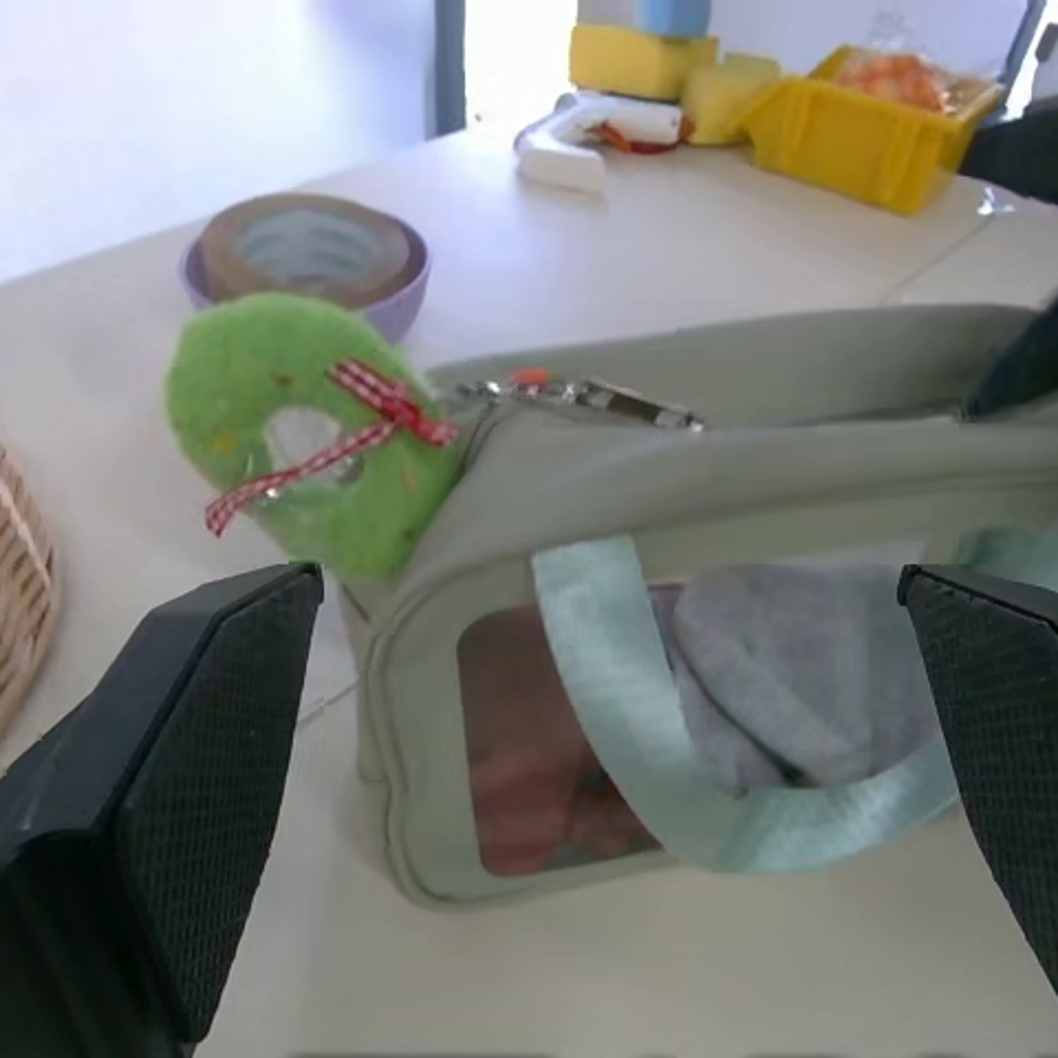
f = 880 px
Q1. Is the claim 'the green plush keychain is nearer the camera than the tape roll' false?
A1. No

Q2. If a flash went off at the camera, which object would its light reach first, the tape roll or the green plush keychain?
A2. The green plush keychain

Q3. If this photo were cropped to just its left half, would most of the tape roll survive the crop?
A3. Yes

